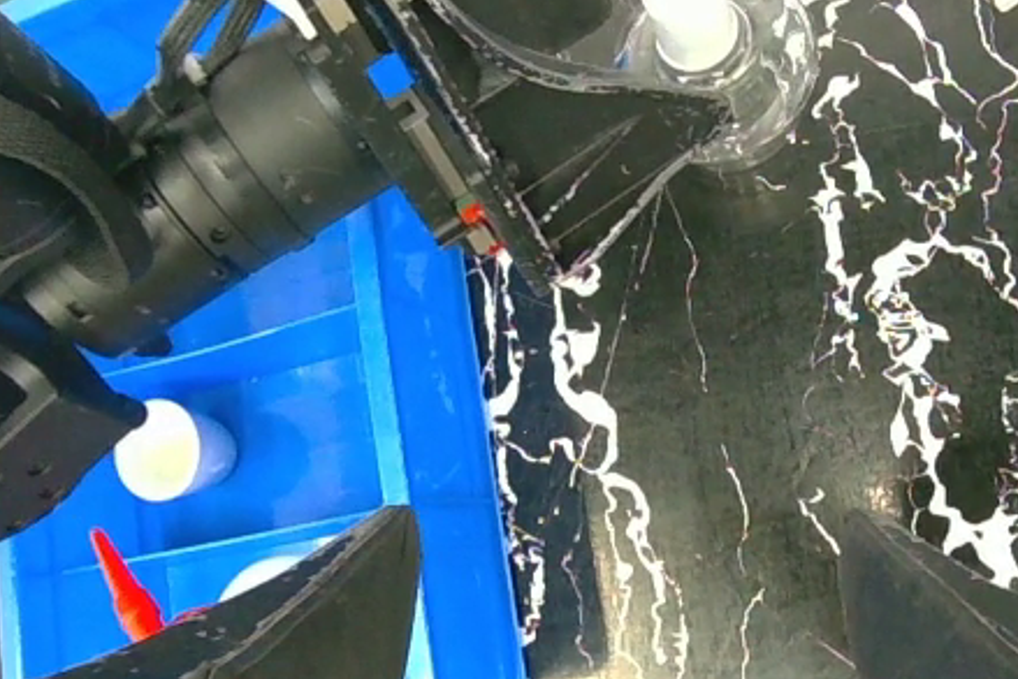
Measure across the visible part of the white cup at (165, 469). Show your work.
Actual span ≈ 4.6 cm
Edge pixels: (145, 500), (203, 416)
Span in pixels = √((203 − 145)² + (500 − 416)²) = 102 px
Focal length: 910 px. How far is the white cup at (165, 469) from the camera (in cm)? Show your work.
Depth = focal length × actual span ÷ span in pixels = 910 × 4.6 ÷ 102 = 41.0 cm
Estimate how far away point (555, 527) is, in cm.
39.5
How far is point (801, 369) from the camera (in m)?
0.37
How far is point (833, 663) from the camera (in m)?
0.35
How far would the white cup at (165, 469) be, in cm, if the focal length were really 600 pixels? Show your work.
Depth = focal length × actual span ÷ span in pixels = 600 × 4.6 ÷ 102 = 27.1 cm
